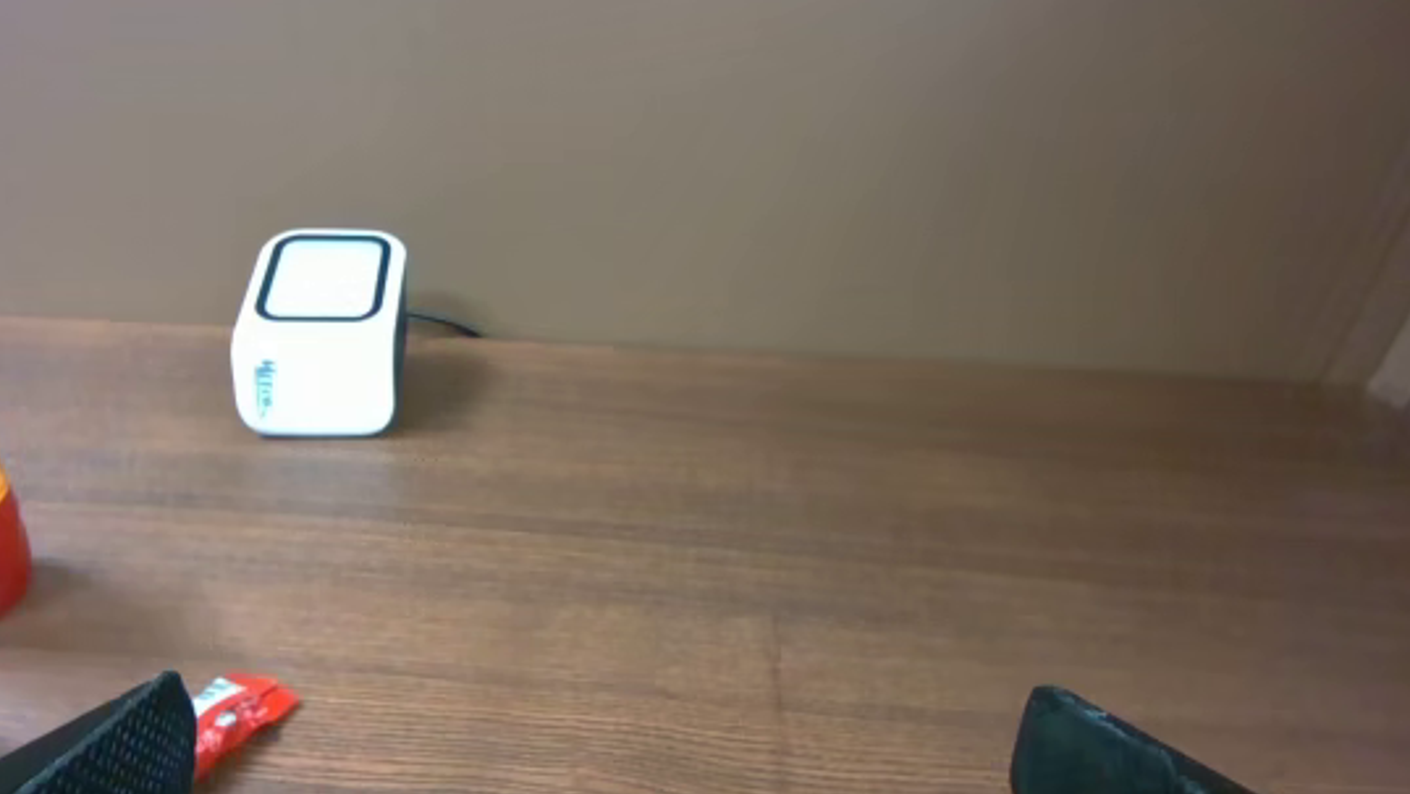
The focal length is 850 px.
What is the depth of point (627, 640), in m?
0.36
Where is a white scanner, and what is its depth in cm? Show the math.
Pixel: (318, 326)
Endpoints: (234, 332), (402, 332)
Size in pixels = 402 - 234 = 168 px
True size ≈ 9.3 cm
Depth = focal length · true size / size in pixels = 850 · 9.3 / 168 = 47.1 cm
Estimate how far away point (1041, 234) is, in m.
0.59
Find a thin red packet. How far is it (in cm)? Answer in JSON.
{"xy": [242, 703], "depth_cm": 30.4}
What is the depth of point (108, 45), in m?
0.55
